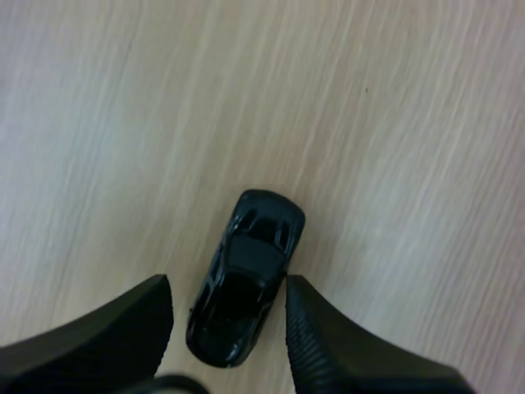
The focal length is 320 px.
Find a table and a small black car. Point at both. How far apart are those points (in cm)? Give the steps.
Table: pixel (369, 124), depth ≈ 13.0 cm
Small black car: pixel (246, 279), depth ≈ 12.0 cm
Difference in the image plane ≈ 7.9 cm
Depth difference = 13.0 - 12.0 = 1.0 cm
Straight-line distance = sqrt(difference in the image plane^2 + depth difference^2) = sqrt(7.9^2 + 1.0^2) = 8.0 cm
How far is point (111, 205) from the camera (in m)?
0.13
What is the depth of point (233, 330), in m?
0.12
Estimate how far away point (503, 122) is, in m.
0.13
